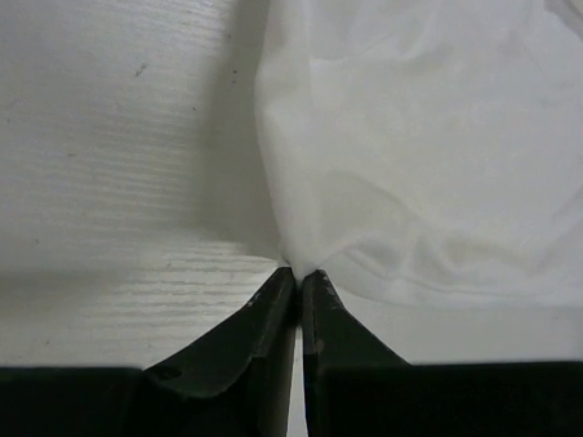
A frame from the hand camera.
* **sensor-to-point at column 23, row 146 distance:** 14.3 cm
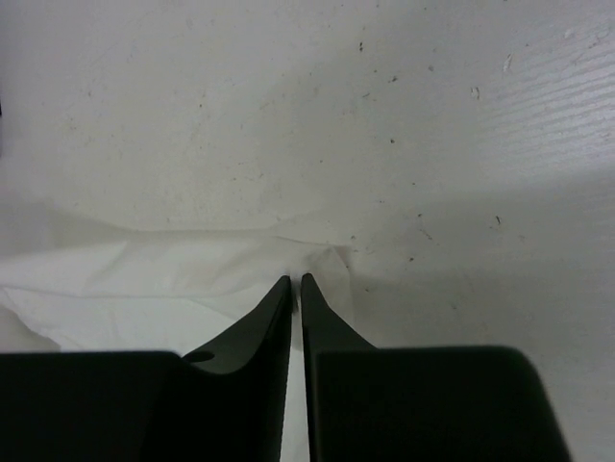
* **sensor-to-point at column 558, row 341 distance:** 12.3 cm
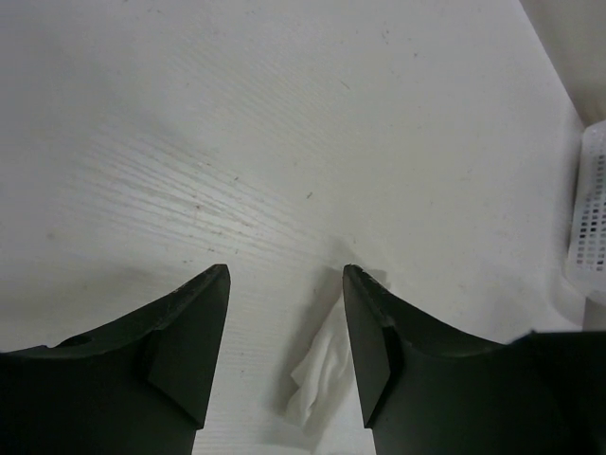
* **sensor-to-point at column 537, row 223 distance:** 51.2 cm
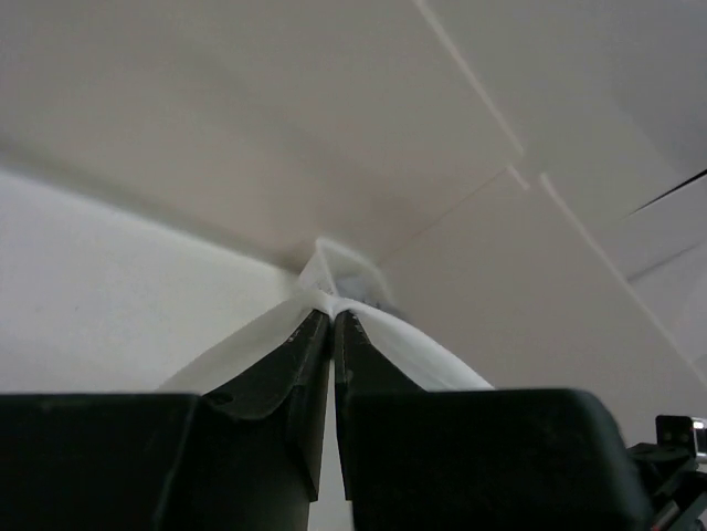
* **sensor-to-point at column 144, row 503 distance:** 3.0 cm
